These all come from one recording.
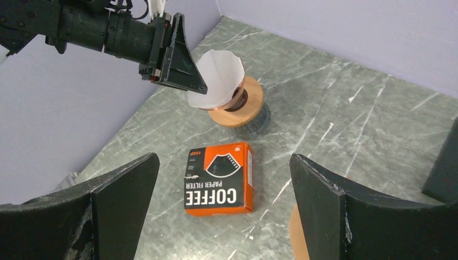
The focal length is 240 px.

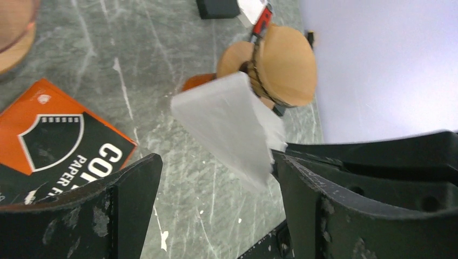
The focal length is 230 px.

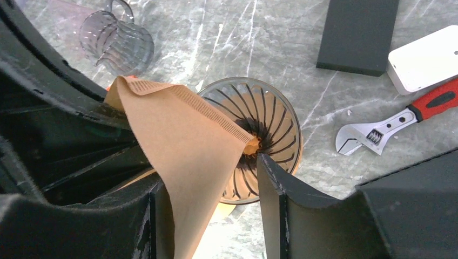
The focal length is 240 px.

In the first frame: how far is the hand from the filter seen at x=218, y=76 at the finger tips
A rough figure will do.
288 mm
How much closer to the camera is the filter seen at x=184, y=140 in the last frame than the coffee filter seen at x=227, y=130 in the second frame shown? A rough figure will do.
39 mm
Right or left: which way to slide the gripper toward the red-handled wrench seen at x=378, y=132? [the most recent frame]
right
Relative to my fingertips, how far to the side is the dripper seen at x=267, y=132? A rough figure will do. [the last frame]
42 mm right
